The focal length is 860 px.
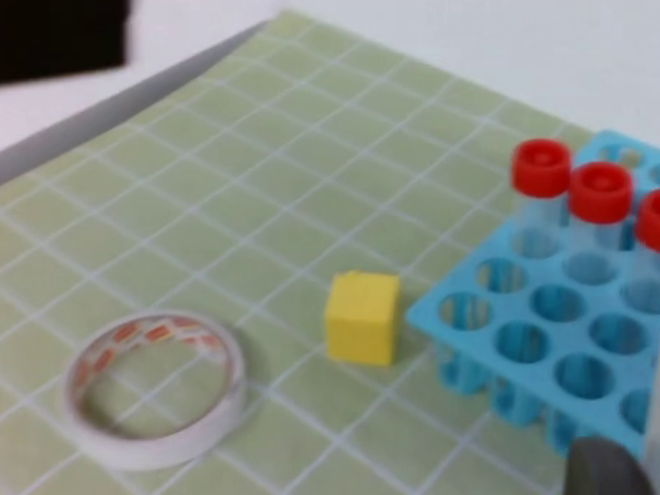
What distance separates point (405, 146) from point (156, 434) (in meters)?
0.30

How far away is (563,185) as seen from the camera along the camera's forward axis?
1.455ft

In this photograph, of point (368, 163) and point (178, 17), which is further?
point (178, 17)

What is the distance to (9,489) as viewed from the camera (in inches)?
16.96

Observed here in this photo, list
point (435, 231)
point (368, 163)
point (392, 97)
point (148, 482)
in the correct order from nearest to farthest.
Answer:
point (148, 482), point (435, 231), point (368, 163), point (392, 97)

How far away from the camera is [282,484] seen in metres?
0.42

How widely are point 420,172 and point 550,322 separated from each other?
22.0 cm

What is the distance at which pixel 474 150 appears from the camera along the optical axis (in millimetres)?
637

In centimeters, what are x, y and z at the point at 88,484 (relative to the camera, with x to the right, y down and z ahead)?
(-11.9, 11.7, 43.0)

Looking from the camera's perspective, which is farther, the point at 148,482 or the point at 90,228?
the point at 90,228

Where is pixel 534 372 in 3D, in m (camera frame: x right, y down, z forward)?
(0.096, 0.059, 0.403)

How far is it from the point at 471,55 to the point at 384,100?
3.40 inches

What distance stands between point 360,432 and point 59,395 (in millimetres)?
165

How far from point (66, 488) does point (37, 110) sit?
14.77 inches

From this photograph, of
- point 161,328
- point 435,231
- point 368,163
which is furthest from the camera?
point 368,163

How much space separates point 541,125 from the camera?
66.0 cm

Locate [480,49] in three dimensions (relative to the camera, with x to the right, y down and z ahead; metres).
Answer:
(0.122, -0.162, 0.705)

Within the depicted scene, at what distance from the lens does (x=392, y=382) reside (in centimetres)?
46.9

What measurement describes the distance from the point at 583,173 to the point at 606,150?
4.98 inches

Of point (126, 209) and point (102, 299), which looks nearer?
point (102, 299)

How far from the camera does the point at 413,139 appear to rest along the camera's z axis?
0.65m

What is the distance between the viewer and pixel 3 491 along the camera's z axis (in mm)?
430

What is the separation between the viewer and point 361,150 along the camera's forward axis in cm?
64.3
